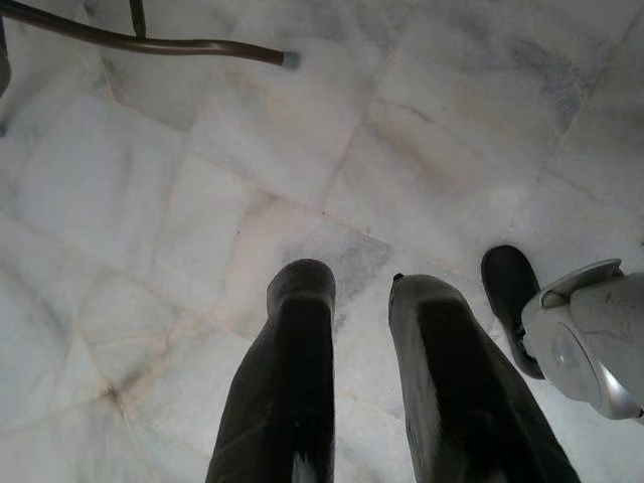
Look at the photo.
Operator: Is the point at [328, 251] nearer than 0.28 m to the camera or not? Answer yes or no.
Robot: No.
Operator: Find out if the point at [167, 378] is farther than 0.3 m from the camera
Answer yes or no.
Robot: Yes.
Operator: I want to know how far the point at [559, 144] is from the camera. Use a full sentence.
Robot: The point at [559, 144] lies at roughly 0.574 m from the camera.
